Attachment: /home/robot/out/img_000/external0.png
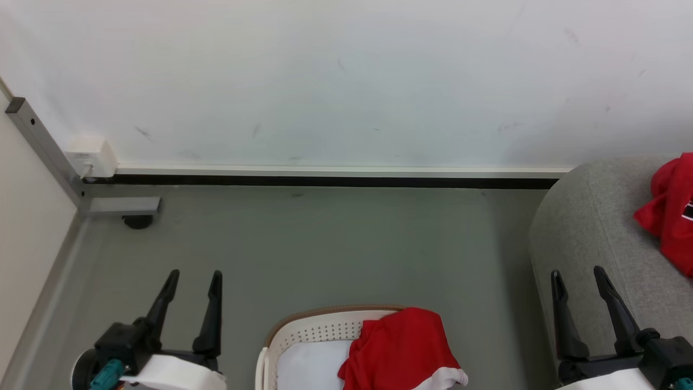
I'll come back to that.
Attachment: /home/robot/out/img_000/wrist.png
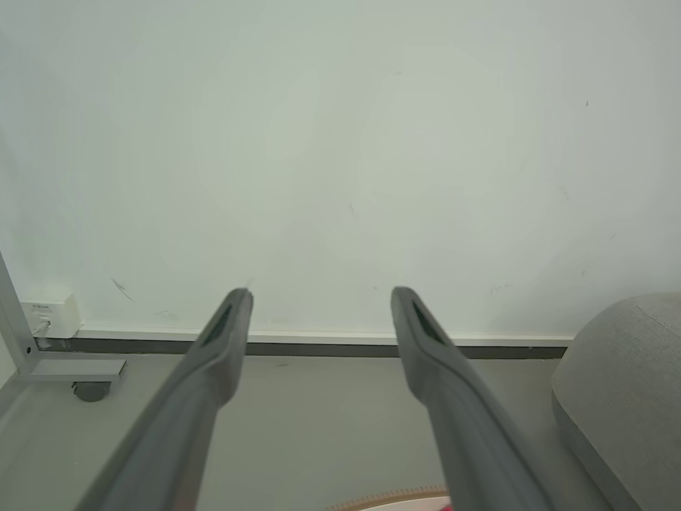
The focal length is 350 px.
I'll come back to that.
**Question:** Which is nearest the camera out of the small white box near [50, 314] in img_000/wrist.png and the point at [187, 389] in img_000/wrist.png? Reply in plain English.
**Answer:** Checking the small white box near [50, 314] in img_000/wrist.png against the point at [187, 389] in img_000/wrist.png, the one with less depth is the point at [187, 389] in img_000/wrist.png.

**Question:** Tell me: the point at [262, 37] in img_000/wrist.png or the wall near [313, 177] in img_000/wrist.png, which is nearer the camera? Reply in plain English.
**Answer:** Of the point at [262, 37] in img_000/wrist.png and the wall near [313, 177] in img_000/wrist.png, the one in front from the camera's view is the point at [262, 37] in img_000/wrist.png.

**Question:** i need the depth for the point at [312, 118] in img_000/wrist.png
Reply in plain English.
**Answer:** The point at [312, 118] in img_000/wrist.png appears at a camera distance of 59.5 cm.

